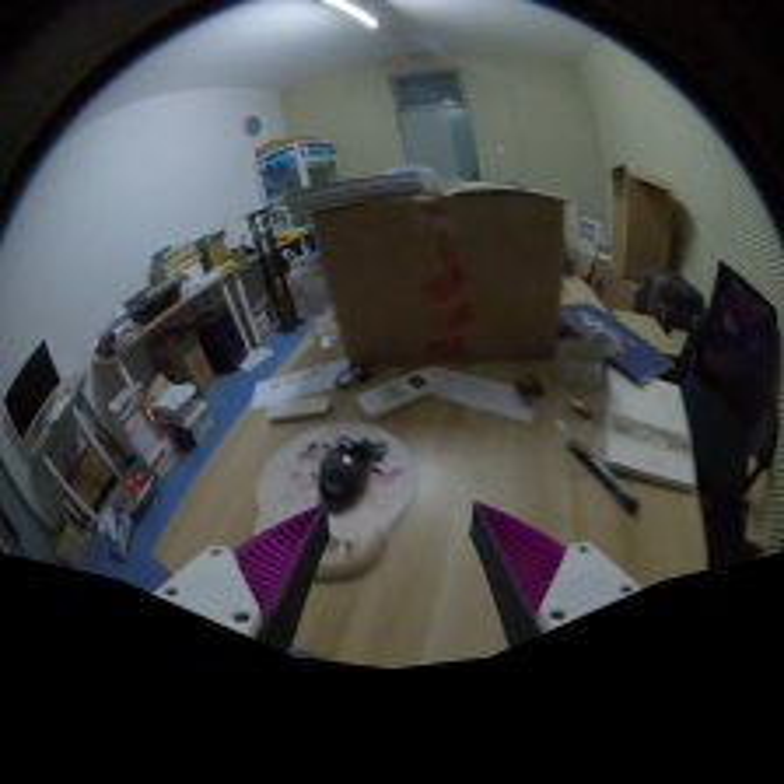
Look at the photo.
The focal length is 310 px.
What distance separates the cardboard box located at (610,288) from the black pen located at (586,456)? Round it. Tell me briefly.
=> Just about 217 centimetres.
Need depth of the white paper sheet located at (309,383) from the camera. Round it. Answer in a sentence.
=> I'd estimate 61 centimetres.
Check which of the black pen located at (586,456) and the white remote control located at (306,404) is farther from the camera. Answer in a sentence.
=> The white remote control is deeper.
